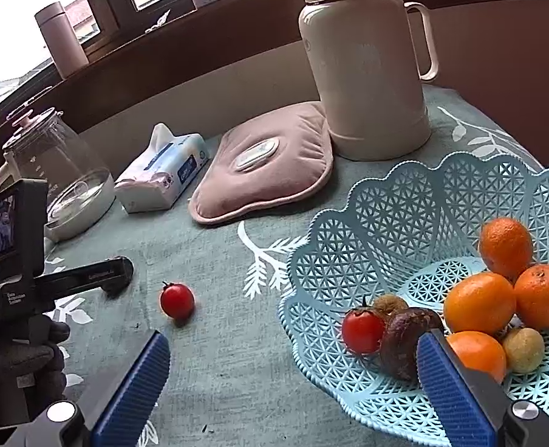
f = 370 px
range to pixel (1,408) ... 0.186 metres.
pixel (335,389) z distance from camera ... 0.165 metres.
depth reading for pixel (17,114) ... 0.648 metres.
